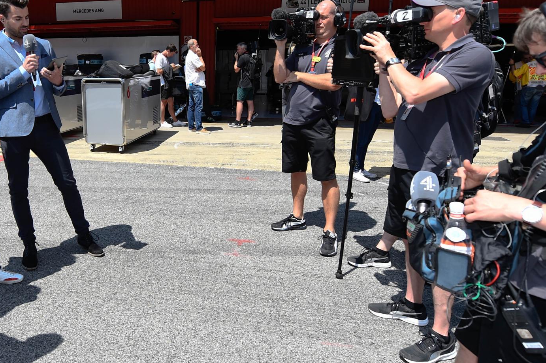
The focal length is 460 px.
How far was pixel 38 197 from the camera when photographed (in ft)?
17.2

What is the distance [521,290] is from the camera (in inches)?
62.6

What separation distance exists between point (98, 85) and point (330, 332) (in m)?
6.20

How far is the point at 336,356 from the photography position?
2699 mm

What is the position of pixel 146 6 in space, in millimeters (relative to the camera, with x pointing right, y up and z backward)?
(-3711, 5121, -13046)

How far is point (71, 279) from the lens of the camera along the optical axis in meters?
3.34

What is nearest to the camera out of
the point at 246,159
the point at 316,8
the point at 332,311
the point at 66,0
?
the point at 332,311

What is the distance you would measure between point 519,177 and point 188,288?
224 centimetres

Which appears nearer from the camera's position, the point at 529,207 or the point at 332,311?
the point at 529,207

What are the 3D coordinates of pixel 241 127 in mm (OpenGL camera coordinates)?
(-822, 1301, -11115)

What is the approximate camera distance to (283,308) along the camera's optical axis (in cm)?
317

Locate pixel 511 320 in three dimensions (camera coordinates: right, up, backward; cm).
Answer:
(70, -42, -156)

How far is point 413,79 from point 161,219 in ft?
9.96

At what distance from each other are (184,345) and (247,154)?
555 centimetres

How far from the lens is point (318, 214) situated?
5132 millimetres

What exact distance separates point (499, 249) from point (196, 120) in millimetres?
9163

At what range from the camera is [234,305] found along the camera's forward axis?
124 inches

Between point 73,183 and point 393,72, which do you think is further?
point 73,183

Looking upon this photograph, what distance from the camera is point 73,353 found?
2.47m

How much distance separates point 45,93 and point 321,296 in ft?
8.49

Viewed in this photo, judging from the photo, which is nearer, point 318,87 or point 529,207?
point 529,207

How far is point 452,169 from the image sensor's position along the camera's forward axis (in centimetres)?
195

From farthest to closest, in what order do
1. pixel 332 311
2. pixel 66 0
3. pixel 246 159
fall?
pixel 66 0
pixel 246 159
pixel 332 311
